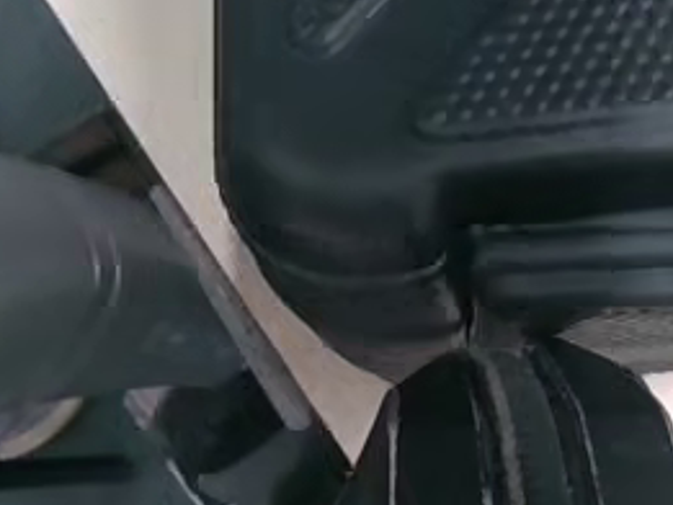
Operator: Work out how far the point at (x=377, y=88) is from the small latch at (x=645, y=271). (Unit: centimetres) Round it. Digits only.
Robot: 3
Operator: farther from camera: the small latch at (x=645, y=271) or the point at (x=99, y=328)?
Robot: point at (x=99, y=328)
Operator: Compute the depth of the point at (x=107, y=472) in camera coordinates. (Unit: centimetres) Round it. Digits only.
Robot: 89
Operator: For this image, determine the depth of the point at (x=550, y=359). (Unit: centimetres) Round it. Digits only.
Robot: 9
